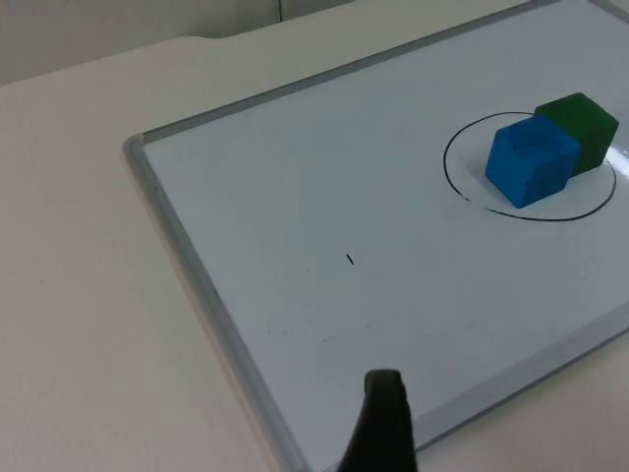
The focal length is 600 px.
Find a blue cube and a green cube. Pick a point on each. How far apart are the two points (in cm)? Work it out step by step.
Blue cube: at (534, 156), depth ≈ 48.3 cm
Green cube: at (575, 113), depth ≈ 51.4 cm
Difference across the image ≈ 6.1 cm
Depth difference = 51.4 - 48.3 = 3.1 cm
Distance = √(difference across the image² + depth difference²) = √(6.1² + 3.1²) = 6.8 cm
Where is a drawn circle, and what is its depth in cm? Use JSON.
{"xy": [586, 194], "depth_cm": 52.3}
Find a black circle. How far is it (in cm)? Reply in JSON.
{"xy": [492, 210], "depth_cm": 51.6}
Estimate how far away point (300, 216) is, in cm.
52.0
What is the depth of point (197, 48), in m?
0.705
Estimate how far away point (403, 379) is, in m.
0.416
